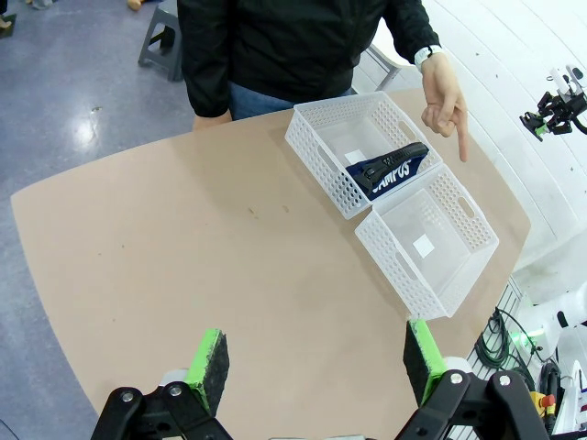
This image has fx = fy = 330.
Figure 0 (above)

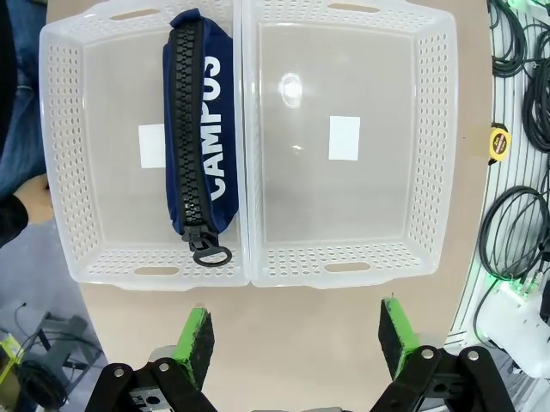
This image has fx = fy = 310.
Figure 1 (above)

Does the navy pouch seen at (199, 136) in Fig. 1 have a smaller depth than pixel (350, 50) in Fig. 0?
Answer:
yes
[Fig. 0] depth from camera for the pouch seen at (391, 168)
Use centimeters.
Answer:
54.6 cm
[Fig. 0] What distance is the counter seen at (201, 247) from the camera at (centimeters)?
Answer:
42.7 cm
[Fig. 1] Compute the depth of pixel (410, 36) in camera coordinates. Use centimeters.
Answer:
30.4 cm
